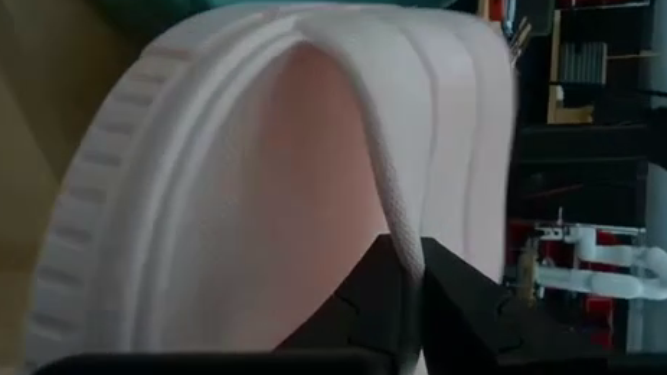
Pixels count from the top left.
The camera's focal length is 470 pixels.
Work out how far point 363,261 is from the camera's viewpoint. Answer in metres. Approximately 0.091 m.
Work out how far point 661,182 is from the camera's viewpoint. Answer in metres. Approximately 4.213 m.
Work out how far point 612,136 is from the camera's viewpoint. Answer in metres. Approximately 0.513 m.
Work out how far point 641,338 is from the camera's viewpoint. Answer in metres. Approximately 4.172 m.
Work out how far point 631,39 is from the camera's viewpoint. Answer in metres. Approximately 4.521 m.
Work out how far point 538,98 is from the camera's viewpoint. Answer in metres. Approximately 4.945 m.
